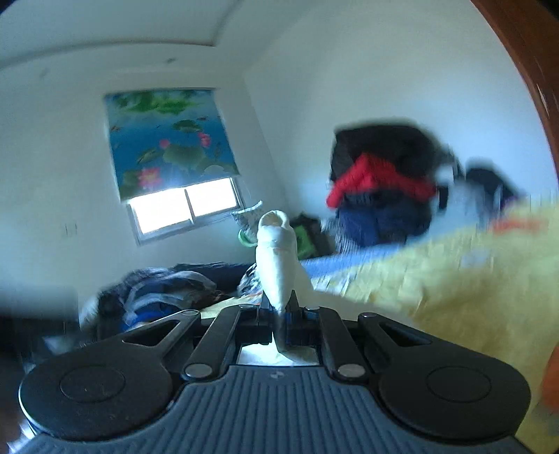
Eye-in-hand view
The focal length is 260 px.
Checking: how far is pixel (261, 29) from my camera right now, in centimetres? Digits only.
211.2
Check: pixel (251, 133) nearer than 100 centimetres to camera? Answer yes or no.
no
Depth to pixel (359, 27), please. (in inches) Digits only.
62.8
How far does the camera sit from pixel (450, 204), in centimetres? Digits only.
122.5
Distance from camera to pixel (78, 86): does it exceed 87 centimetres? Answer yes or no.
yes
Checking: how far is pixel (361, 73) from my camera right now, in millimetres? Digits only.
1771
